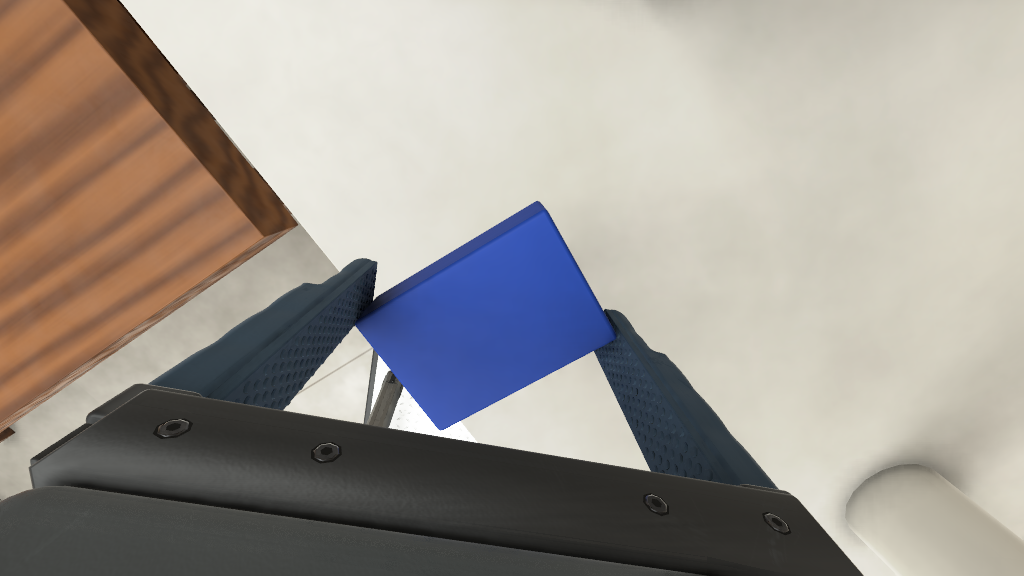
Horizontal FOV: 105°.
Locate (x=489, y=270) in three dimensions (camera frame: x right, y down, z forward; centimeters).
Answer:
(-1.0, -0.8, 17.0)

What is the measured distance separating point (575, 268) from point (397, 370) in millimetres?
95

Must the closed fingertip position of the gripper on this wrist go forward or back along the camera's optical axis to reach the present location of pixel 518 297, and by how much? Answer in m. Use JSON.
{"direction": "back", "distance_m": 0.033}

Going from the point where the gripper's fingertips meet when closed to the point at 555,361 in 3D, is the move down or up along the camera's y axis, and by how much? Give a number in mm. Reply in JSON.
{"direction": "down", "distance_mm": 25}

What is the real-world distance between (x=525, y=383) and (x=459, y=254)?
0.226 ft

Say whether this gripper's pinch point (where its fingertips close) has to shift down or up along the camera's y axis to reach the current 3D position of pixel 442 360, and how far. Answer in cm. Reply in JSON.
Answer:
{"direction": "down", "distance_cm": 2.4}

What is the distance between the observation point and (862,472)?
470 millimetres

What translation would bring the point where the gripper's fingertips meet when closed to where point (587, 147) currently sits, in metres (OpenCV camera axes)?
(0.078, -0.132, 0.137)

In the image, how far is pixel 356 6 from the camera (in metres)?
0.31

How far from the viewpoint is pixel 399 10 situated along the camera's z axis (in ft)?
1.01

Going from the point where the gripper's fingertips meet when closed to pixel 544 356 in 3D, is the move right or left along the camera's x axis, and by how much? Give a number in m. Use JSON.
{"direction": "right", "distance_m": 0.027}

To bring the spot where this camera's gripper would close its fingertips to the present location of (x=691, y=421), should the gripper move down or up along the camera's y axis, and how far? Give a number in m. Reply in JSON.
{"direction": "down", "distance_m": 0.032}

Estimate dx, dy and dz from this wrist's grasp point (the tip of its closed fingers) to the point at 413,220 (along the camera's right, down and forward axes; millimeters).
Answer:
(-79, -71, 154)

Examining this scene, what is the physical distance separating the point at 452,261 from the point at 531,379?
0.07m

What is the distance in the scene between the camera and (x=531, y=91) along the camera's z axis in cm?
32.9

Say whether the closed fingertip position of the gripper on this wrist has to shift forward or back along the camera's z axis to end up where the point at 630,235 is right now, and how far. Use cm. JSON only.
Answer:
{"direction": "forward", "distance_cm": 16.3}

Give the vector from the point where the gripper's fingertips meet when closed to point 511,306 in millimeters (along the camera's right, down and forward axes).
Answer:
(11, -1, -32)

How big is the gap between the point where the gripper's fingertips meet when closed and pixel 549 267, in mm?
50

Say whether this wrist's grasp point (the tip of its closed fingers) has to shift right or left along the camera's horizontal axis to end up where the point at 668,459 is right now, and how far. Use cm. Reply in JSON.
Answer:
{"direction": "right", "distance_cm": 6.1}

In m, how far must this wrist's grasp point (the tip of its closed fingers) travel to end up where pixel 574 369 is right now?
0.23
